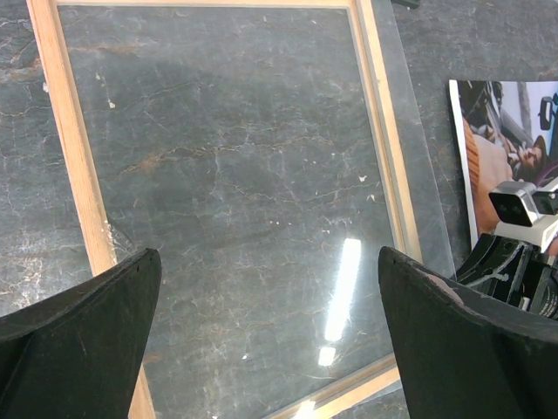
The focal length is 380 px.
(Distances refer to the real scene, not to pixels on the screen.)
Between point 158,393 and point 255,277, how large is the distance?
130 millimetres

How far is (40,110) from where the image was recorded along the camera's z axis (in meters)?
0.29

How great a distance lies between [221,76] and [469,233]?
0.38m

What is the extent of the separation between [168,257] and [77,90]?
157 mm

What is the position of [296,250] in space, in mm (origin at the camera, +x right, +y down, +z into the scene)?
(17, 41, 386)

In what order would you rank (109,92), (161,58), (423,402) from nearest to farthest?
(423,402)
(109,92)
(161,58)

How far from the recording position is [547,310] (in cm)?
35.7

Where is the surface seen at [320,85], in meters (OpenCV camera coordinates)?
(0.045, -0.134, 0.408)

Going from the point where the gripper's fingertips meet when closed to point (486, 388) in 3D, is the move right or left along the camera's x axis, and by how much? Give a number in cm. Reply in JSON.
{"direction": "right", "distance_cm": 4.5}

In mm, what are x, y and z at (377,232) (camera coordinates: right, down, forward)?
(113, 27, 434)

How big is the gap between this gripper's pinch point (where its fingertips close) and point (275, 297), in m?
0.23

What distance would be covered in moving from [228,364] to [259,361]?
3.1 cm

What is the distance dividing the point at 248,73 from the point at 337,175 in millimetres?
141

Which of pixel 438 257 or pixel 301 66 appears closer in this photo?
pixel 301 66

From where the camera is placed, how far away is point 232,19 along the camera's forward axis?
0.37 metres

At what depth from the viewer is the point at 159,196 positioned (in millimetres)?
328

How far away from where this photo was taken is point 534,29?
59.3cm

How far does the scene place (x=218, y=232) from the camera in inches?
13.78

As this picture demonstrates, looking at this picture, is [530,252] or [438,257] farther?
[438,257]

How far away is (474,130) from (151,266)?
0.51 meters

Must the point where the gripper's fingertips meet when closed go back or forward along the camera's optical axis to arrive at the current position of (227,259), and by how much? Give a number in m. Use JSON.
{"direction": "forward", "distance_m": 0.204}

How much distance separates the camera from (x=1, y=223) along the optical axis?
10.86 inches

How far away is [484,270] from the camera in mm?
376

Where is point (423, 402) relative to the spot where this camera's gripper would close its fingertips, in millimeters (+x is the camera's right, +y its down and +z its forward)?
(45, 35, -44)

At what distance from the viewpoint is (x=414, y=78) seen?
47.2 centimetres

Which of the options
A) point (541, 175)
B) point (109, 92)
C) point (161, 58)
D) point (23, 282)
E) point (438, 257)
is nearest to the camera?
point (23, 282)
